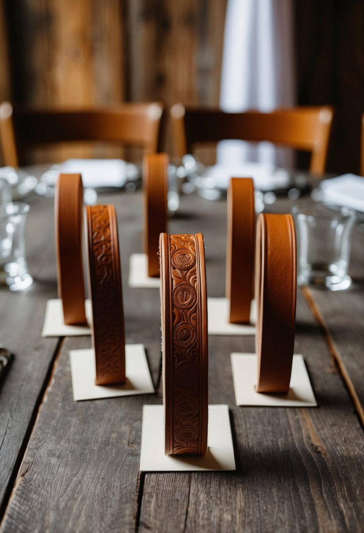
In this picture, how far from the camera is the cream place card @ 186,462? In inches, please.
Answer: around 27.7 inches
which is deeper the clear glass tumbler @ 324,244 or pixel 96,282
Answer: the clear glass tumbler @ 324,244
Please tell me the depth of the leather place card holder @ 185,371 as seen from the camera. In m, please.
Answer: around 0.681 meters
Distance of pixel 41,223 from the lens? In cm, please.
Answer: around 120.4 centimeters
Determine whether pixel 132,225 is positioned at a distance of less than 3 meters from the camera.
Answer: yes
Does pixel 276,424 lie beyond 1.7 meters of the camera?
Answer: no
